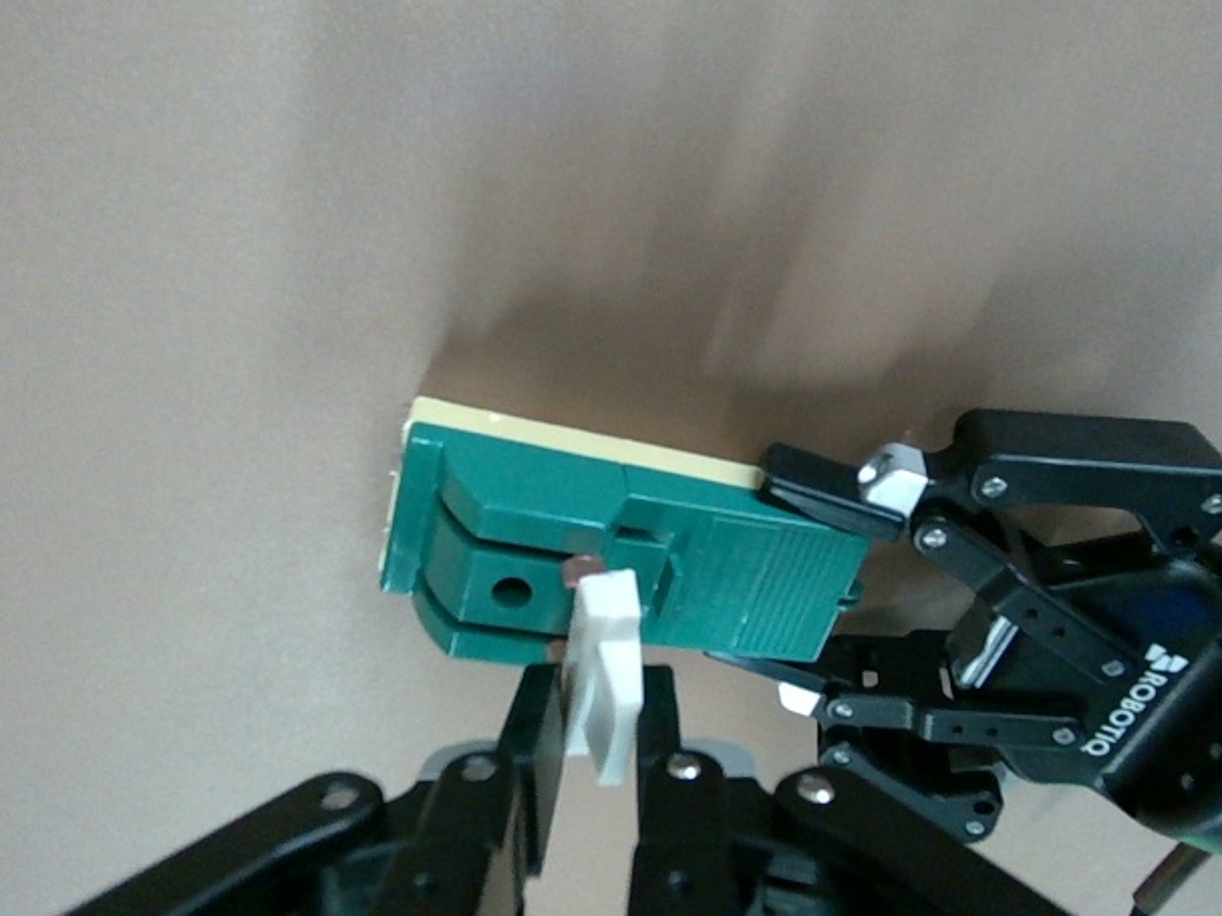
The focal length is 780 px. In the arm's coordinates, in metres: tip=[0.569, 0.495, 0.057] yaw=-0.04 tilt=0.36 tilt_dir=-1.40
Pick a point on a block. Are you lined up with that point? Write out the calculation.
Block: at (584, 544)
Going straight down, the gripper lands at: (597, 719)
Gap right in the image ≈ -0.001 m
Gap up in the image ≈ 0.031 m
Image right, in the arm's axes = (cos(yaw), sin(yaw)) = (cos(-0.04), sin(-0.04)) = (0.999, -0.040)
Image up, in the arm's axes = (-sin(yaw), cos(yaw)) = (0.040, 0.999)
Move = gap right × image right + gap up × image up = -0.001 × (0.999, -0.040) + 0.031 × (0.040, 0.999) = (0.000, 0.031) m
Target = tip + move = (0.569, 0.495) + (0.000, 0.031) = (0.569, 0.526) m
Length of the move = √(0.000² + 0.031²) = 0.031 m
Lined up (within 0.02 m)? 0.031 ≥ 0.02, so no
